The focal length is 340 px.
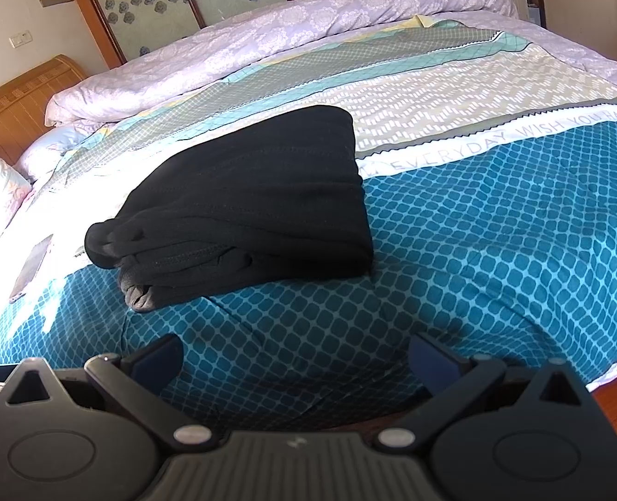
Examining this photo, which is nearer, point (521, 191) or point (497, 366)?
point (497, 366)

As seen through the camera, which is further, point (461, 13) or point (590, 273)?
point (461, 13)

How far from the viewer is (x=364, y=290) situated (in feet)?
0.69

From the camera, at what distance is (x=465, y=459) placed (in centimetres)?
4.7

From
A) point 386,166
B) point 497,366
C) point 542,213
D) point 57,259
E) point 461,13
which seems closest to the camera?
point 497,366

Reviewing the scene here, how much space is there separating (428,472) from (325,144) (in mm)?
289

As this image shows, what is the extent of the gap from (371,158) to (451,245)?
150mm

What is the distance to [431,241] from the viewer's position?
0.745 feet

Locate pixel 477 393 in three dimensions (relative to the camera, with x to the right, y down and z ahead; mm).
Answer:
(39, 32, 67)

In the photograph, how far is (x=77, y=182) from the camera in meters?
0.68

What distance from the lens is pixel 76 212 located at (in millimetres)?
534

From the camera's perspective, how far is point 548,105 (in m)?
0.32

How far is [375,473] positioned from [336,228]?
168 mm

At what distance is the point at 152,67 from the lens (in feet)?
3.60

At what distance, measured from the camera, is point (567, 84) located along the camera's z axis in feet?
1.13

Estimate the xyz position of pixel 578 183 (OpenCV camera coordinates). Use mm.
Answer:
(233, -58, 226)

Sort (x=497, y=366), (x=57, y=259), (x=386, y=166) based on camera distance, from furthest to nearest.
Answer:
(x=57, y=259) > (x=386, y=166) > (x=497, y=366)

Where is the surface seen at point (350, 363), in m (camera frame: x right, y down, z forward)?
(0.024, 0.063, 0.187)

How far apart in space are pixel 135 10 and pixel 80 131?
130.3 centimetres

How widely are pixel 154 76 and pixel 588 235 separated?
1241mm

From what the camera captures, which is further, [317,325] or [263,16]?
[263,16]

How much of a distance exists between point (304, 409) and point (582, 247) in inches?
8.31

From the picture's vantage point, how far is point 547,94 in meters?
0.34
